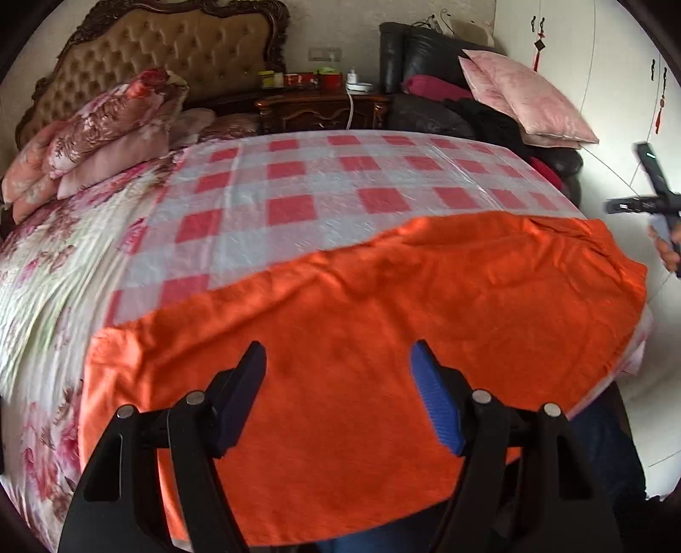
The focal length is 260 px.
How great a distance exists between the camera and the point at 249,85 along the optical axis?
1.026m

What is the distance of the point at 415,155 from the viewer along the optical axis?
1.391 feet

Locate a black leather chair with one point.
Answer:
[434,58]

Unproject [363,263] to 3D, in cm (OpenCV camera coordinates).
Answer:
(2.2, -1.5, 23.9)

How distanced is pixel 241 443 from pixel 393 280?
0.179 metres

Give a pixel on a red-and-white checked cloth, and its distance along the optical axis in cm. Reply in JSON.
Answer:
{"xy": [340, 187], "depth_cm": 33.5}

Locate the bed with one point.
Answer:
(47, 272)

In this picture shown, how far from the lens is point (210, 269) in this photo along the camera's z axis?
23.9 centimetres

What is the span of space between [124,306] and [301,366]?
20.1 cm

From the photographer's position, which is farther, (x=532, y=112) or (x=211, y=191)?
(x=532, y=112)

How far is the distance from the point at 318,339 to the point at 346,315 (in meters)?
0.031

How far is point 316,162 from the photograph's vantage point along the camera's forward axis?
0.383 meters

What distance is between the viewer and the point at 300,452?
141mm

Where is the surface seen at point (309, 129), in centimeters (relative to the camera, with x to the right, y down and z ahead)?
(-12.7, -63.9, 98.2)

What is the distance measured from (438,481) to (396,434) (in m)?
0.047

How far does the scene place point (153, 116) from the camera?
690 mm

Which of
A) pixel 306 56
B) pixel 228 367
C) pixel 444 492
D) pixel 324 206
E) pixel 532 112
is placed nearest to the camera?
pixel 444 492

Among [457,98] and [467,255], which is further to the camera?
[457,98]

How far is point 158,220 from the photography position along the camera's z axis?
293 millimetres

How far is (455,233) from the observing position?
258 millimetres
